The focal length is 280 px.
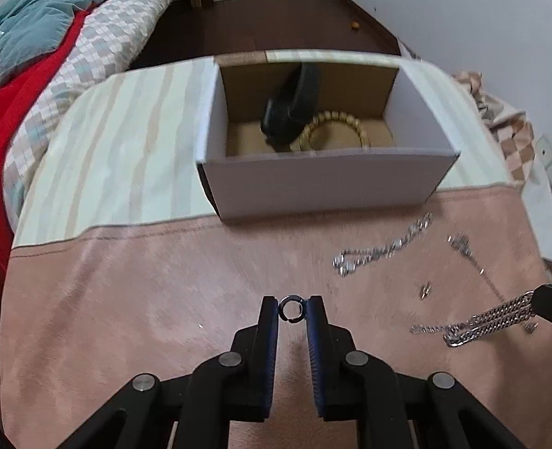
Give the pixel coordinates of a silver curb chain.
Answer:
(490, 321)

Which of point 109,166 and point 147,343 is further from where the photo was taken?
point 109,166

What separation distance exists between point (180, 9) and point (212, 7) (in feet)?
0.910

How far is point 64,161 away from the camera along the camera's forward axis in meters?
0.263

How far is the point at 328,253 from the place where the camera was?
0.210 m

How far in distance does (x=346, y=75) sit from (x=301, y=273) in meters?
0.186

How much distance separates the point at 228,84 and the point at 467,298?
0.281m

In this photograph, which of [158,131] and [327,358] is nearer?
[327,358]

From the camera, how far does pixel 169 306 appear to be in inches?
7.49

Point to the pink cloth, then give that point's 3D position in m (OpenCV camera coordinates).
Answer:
[150,309], at (-0.094, 0.062, 0.189)

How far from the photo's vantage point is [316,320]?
97 mm

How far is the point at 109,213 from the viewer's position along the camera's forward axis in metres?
0.227

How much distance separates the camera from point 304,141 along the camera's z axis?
255mm

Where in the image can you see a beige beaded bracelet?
(339, 130)

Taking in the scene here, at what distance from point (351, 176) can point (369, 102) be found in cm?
13.1

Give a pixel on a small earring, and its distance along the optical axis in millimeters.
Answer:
(425,291), 193 millimeters

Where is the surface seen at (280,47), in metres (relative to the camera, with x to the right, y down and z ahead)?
(0.011, -0.882, 1.207)

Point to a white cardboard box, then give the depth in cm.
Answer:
(325, 187), 19.4 cm

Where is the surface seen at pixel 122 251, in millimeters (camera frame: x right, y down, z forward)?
(-128, 21, 210)

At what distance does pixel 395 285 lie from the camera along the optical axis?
196 millimetres

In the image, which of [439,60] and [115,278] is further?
[439,60]

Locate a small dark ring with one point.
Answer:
(291, 309)

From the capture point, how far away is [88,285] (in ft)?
0.639
